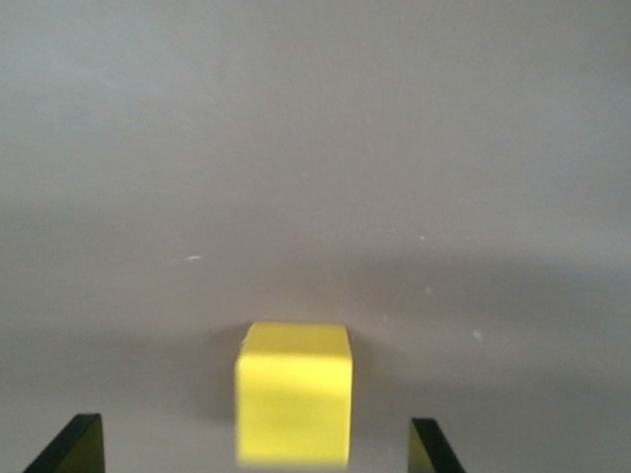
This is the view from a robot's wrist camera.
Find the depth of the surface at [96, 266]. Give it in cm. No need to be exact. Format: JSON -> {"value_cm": 26}
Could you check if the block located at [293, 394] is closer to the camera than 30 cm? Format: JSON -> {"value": true}
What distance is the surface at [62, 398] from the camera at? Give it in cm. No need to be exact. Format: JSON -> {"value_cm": 27}
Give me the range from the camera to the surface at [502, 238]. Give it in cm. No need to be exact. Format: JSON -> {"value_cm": 26}
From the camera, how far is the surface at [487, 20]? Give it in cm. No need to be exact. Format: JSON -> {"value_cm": 25}
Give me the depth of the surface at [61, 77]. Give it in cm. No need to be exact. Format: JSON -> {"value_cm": 25}
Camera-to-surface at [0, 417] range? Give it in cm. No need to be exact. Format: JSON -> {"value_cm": 28}
